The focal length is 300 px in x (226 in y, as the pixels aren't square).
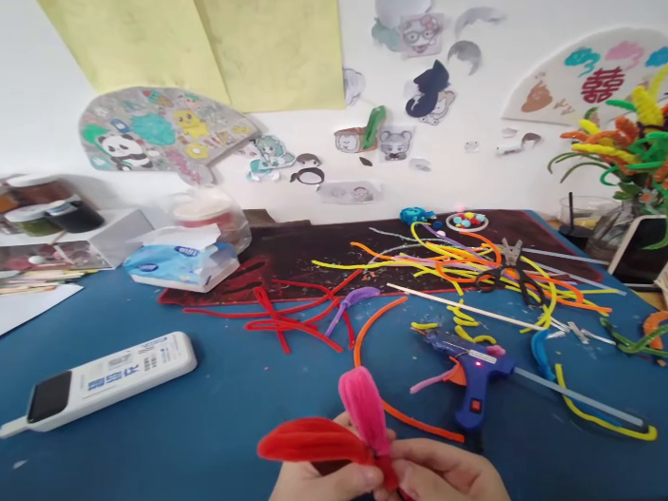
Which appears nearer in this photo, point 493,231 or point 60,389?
point 60,389

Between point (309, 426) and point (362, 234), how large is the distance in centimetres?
50.7

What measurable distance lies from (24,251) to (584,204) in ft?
3.891

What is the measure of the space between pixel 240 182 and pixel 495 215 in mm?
567

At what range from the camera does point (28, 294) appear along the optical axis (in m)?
0.596

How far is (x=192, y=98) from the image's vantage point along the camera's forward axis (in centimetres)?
52.0

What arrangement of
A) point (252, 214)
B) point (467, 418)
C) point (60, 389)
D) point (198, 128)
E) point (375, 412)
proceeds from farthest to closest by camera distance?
point (252, 214) → point (198, 128) → point (60, 389) → point (467, 418) → point (375, 412)

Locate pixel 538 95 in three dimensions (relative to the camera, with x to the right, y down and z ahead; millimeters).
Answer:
(362, -363, 484)

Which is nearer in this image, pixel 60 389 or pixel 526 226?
pixel 60 389

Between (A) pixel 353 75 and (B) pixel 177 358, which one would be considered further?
(A) pixel 353 75

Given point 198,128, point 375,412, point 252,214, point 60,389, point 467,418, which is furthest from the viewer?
point 252,214

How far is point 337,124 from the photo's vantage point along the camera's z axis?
0.546 m

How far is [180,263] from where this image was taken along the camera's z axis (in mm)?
503

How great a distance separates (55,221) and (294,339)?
1.812 ft

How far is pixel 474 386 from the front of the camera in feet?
0.990

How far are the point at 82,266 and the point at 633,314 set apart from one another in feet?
3.203

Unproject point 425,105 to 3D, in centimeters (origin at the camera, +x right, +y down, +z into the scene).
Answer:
(16.5, -34.2, 51.1)

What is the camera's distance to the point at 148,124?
56.3 cm

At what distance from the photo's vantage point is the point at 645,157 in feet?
1.091

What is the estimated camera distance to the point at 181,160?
615 mm

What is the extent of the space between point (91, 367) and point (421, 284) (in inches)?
17.35

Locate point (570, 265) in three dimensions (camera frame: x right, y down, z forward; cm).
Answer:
(41.2, 3.5, 48.1)

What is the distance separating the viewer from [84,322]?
1.578 feet
